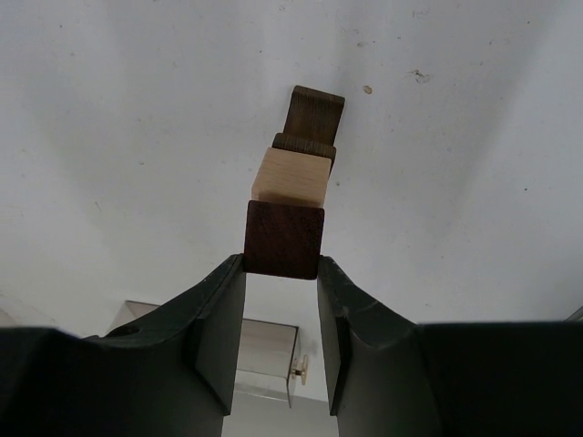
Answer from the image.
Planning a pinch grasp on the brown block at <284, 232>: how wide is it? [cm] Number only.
3
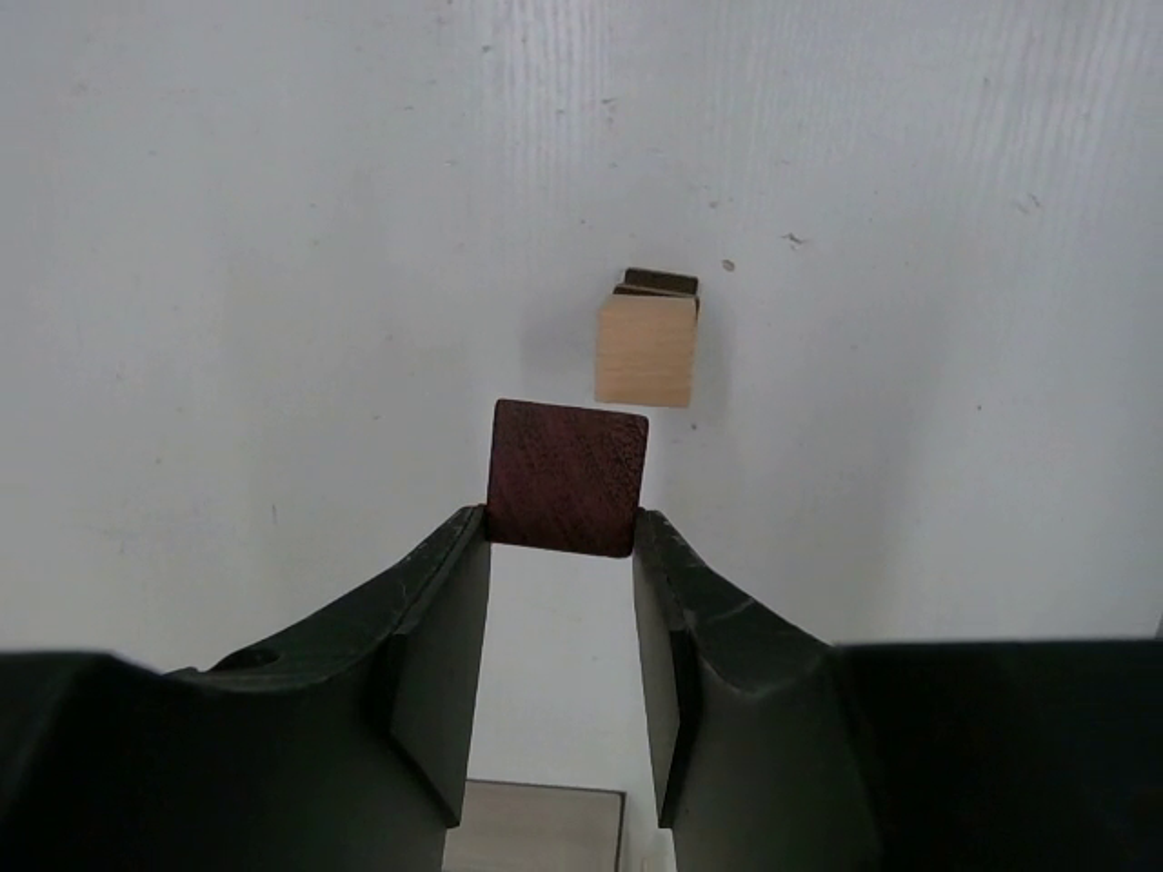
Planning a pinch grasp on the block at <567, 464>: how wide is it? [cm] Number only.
3
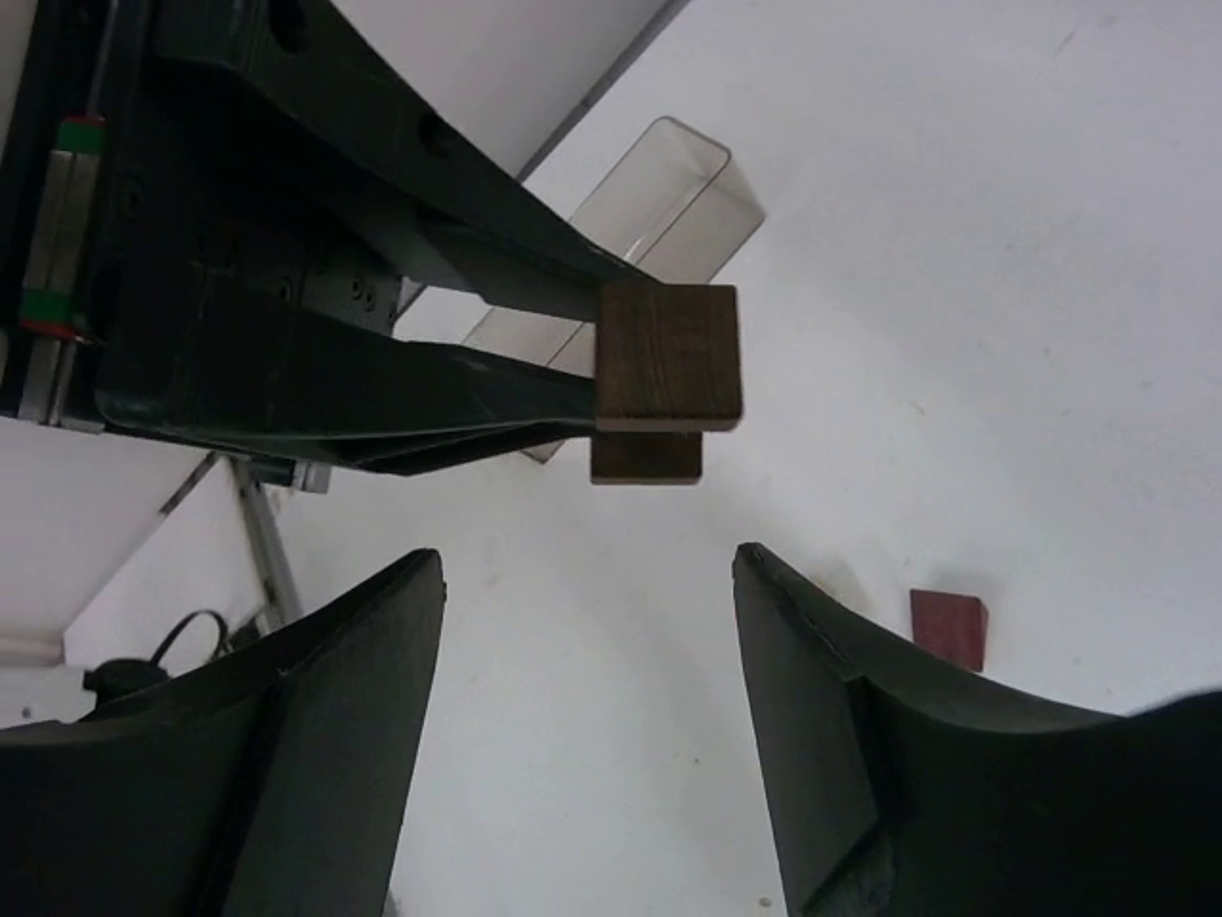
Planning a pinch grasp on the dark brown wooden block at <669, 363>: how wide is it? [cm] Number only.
3
